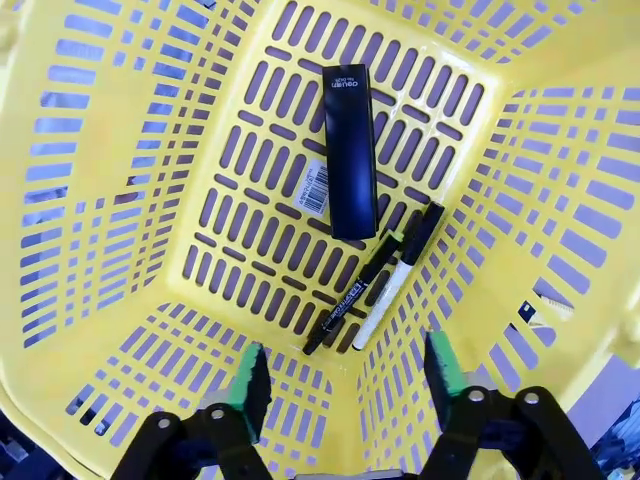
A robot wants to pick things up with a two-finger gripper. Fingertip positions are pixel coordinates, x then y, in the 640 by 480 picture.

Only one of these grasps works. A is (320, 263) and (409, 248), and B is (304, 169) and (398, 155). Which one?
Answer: B

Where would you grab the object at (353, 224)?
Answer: [[313, 149], [389, 146]]

